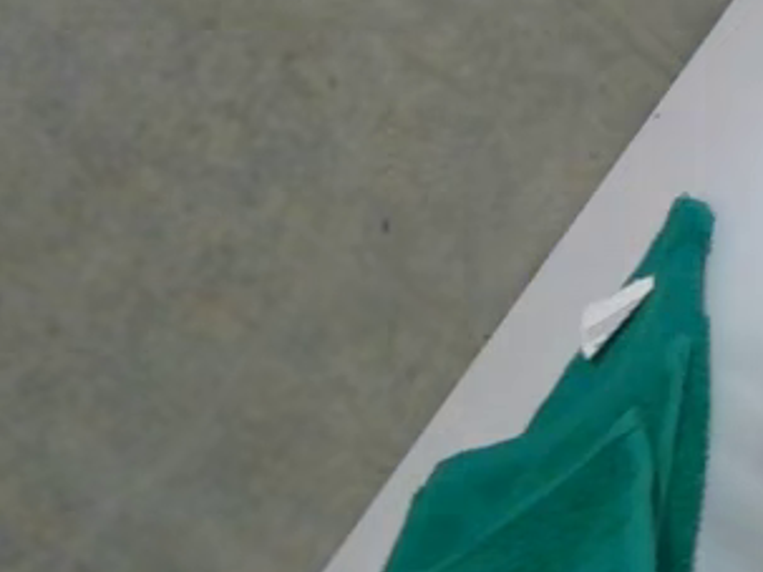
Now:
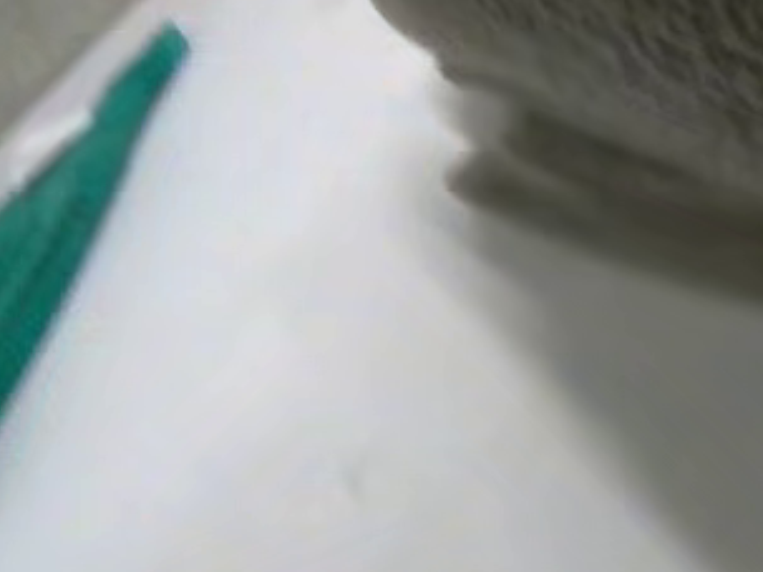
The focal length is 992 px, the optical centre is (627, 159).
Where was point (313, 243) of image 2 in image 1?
out of view
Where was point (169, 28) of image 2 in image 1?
[690, 201]
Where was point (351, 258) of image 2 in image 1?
out of view
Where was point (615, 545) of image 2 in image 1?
out of view
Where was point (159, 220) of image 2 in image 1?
out of view
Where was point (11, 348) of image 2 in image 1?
[686, 487]
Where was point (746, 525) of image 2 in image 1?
out of view
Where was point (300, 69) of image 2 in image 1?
out of view
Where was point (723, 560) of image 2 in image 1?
out of view
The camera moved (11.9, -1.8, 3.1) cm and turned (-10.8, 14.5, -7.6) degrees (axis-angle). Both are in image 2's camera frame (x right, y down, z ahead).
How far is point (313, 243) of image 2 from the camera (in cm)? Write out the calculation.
In image 1: out of view, so can't triangulate
Depth by eye ≈ 25.7 cm
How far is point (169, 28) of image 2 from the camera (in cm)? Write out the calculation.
In image 1: (690, 201)
Lens distortion: small
Corrected for the turn = (690, 201) rotated by (10.8, -14.5, 7.6) degrees = (442, 3)
Shift in x = 442 − 169 = 273 px
Pixels from centre = 442 − 627 = -185 px
Depth = (focal length × move right − pixels from centre × move ahead) / shift = (992 × 11.9 − (-185) × 3.1) / 273 = (11804.8 − (-573.5)) / 273 = 12378.3 / 273 = 45.3 cm
